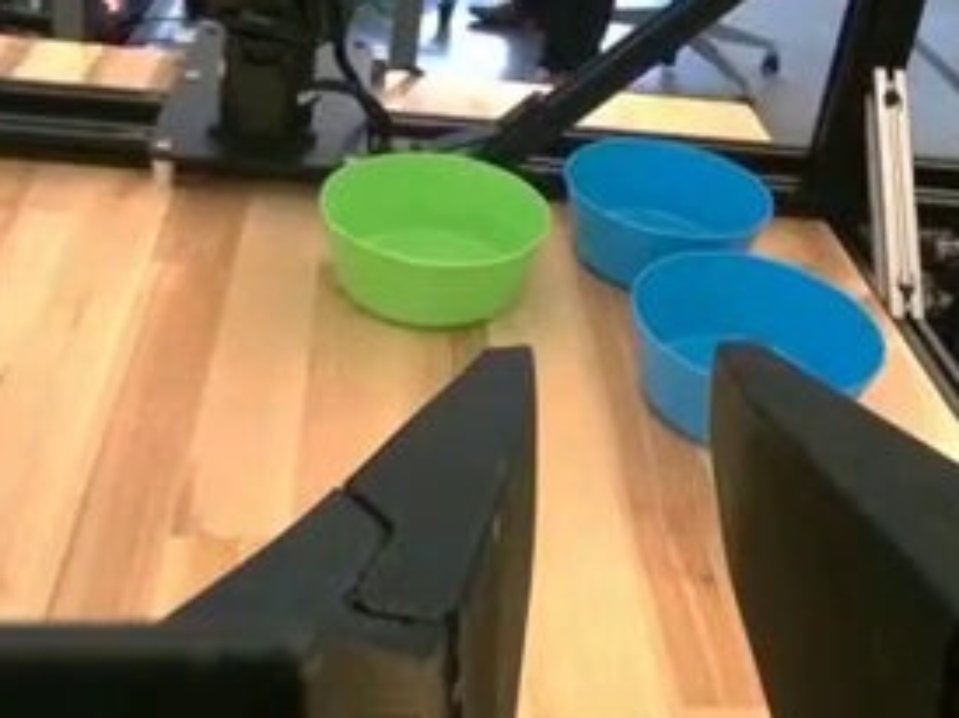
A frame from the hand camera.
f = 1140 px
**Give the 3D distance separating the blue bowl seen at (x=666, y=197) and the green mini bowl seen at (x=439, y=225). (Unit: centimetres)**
14.0 centimetres.

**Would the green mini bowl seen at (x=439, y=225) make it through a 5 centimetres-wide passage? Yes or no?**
No.

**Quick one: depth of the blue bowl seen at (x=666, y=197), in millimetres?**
677 millimetres.

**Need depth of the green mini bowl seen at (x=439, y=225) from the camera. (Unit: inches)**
24.8 inches.

